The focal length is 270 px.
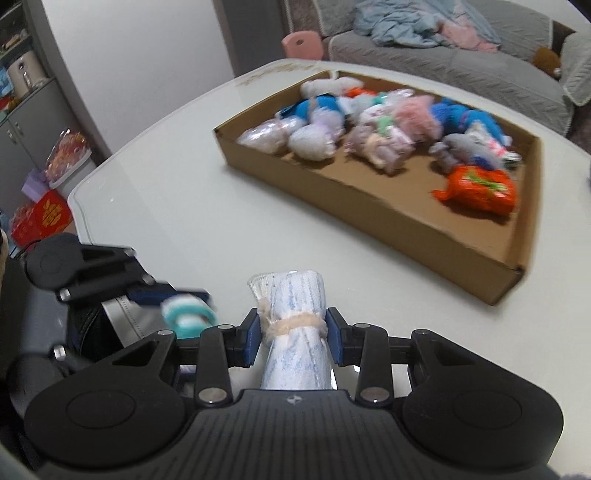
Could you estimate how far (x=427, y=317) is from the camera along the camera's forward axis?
16.7 centimetres

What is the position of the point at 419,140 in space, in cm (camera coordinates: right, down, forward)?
(13.4, -11.7, 25.0)

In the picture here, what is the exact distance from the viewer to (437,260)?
0.565ft

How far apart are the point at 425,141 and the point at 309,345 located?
0.264 m

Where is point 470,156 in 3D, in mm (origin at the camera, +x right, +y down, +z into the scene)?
(164, -88, 203)

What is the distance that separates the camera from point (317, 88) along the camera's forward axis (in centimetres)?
30.9

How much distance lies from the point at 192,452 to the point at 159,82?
1.505m

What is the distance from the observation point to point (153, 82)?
3.420 ft

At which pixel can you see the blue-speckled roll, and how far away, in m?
[291,321], 0.124 m

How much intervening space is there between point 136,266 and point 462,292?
9.40 inches

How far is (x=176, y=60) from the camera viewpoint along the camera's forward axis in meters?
1.063

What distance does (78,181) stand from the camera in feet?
3.610

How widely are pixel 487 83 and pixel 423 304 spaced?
3.659ft

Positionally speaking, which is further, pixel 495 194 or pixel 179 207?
pixel 179 207

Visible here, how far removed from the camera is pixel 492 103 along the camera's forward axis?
13.64 inches

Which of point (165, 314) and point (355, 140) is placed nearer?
point (165, 314)

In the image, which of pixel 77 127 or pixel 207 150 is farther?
pixel 77 127

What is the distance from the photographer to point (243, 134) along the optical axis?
0.915 feet
